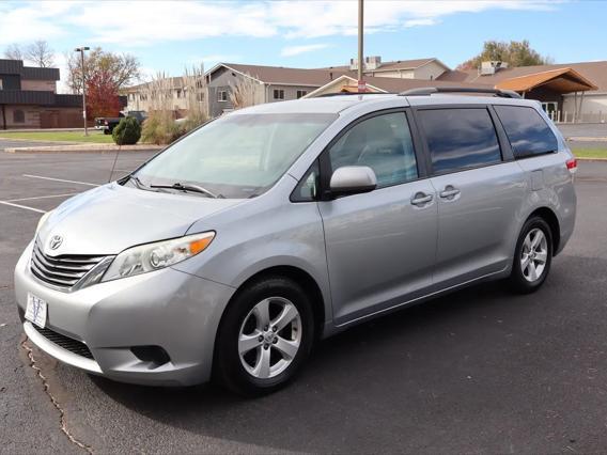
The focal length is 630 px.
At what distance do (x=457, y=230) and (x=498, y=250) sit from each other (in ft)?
2.26

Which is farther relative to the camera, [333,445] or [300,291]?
[300,291]

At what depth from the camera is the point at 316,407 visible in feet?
11.8

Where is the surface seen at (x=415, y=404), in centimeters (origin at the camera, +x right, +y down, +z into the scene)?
(64, 102, 365)

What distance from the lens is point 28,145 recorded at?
34.1 m

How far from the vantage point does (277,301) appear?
3.71 m

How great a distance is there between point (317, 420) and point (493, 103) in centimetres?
338

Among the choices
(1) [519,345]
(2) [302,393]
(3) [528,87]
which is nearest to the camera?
(2) [302,393]

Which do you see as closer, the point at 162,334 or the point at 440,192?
the point at 162,334

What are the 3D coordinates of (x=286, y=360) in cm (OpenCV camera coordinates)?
(-10, 81, 381)

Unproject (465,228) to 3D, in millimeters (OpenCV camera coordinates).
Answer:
(1245, 4, 4876)

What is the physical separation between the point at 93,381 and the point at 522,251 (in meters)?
3.74

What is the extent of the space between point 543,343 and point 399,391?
143cm

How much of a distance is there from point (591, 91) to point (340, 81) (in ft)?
109

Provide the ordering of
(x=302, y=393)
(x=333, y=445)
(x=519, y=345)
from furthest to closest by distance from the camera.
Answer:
1. (x=519, y=345)
2. (x=302, y=393)
3. (x=333, y=445)

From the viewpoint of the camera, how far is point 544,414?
3536mm

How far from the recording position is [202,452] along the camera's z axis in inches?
123

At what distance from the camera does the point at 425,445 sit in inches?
126

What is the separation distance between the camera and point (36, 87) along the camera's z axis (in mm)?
73821

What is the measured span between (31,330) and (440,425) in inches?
97.0

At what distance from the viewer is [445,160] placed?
485cm

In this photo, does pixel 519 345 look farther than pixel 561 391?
Yes

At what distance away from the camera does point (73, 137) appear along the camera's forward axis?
4248 centimetres
